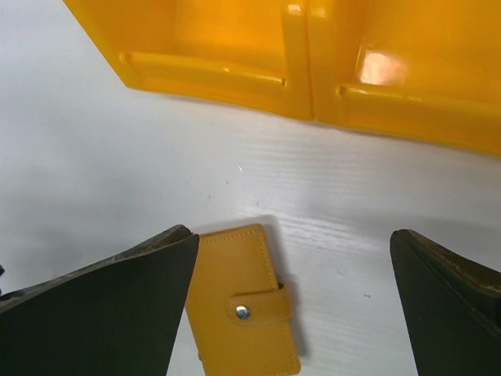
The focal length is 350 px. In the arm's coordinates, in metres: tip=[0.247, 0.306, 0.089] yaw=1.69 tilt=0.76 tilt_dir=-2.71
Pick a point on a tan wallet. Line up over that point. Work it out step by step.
Tan wallet: pixel (237, 299)
Where the gripper would land: (328, 203)
Gap right in the picture ≈ -0.055 m
Gap up in the picture ≈ -0.063 m
Picture right, in the arm's axes = (cos(yaw), sin(yaw)) = (cos(1.69), sin(1.69)) = (-0.119, 0.993)
Picture up, in the arm's axes = (-sin(yaw), cos(yaw)) = (-0.993, -0.119)
Move = gap right × picture right + gap up × picture up = -0.055 × (-0.119, 0.993) + (-0.063) × (-0.993, -0.119) = (0.069, -0.047) m
Target = tip + move = (0.247, 0.306) + (0.069, -0.047) = (0.316, 0.259) m
Distance to move = √(0.069² + (-0.047)²) = 0.083 m
Lined up before moving (within 0.02 m)? 0.083 ≥ 0.02, so no
